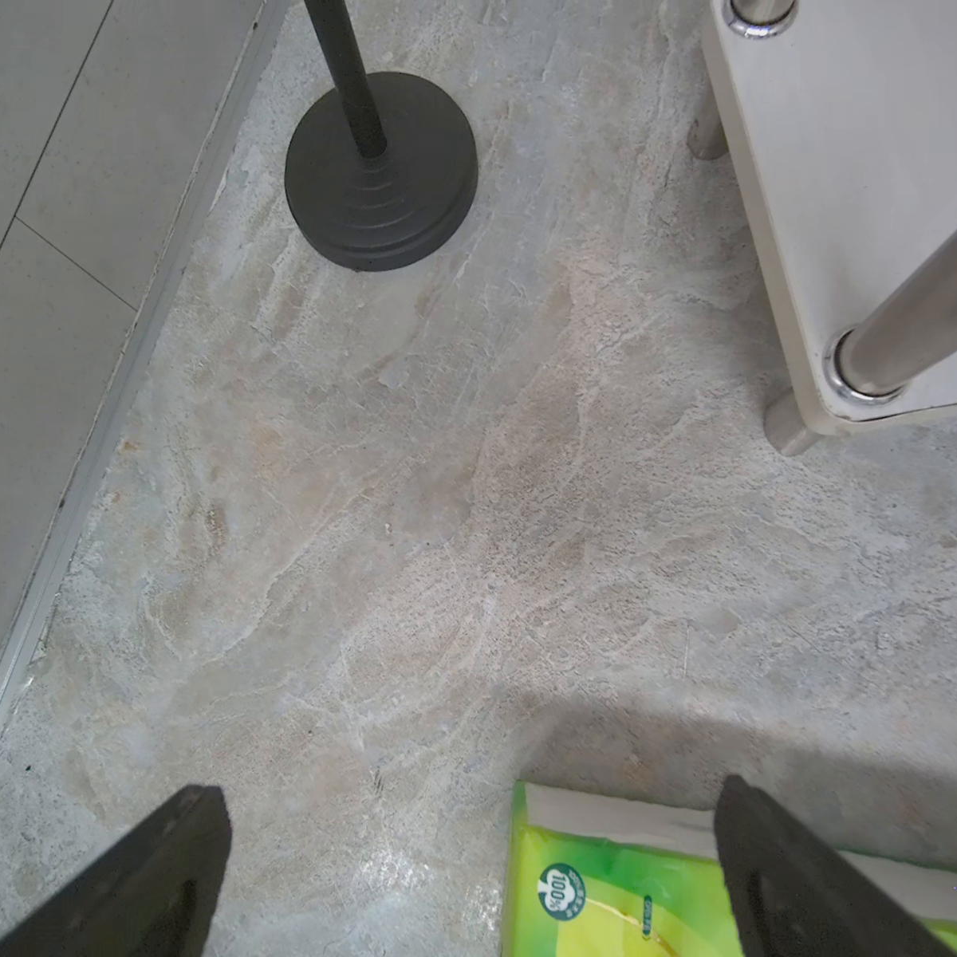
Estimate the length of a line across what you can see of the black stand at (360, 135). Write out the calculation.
Real size ≈ 10.4 cm
Edges: (297, 128), (475, 150)
Size in pixels = √((475 − 297)² + (150 − 128)²) = 179 px
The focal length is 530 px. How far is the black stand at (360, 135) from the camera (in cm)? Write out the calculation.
Distance from the camera = focal length × real size / size in pixels = 530 × 10.4 / 179 = 30.8 cm
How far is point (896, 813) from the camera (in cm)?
22.7
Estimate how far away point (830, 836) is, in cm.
22.8
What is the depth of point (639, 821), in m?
0.207
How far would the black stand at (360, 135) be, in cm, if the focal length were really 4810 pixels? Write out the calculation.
Distance from the camera = focal length × real size / size in pixels = 4810 × 10.4 / 179 = 279.5 cm
